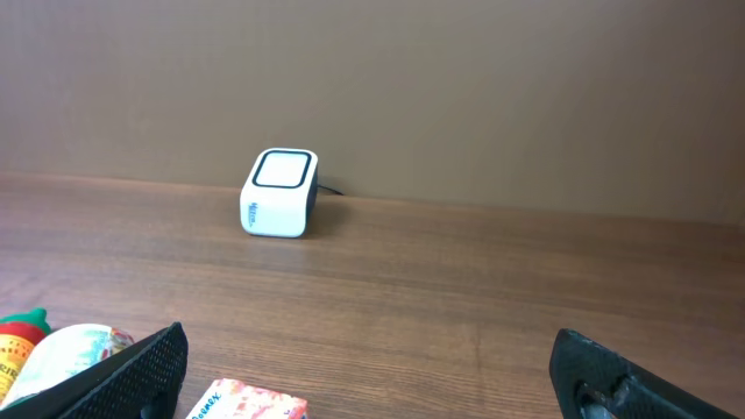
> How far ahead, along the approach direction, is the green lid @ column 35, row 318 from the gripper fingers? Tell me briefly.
6.7 in ahead.
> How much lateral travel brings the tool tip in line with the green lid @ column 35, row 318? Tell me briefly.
That's 10.9 in left.
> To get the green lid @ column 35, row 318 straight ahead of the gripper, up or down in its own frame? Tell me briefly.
Shift down.
